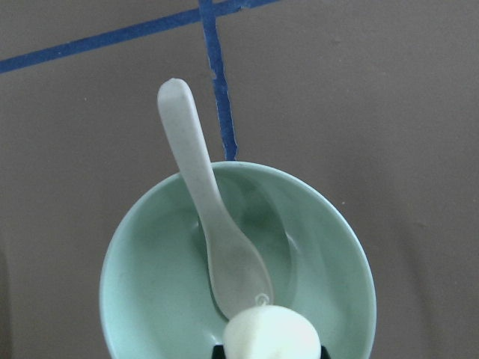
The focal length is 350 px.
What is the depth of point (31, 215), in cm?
25.1
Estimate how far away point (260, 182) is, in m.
0.178
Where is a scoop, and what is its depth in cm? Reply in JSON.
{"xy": [269, 332], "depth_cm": 13.9}
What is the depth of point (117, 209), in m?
0.240
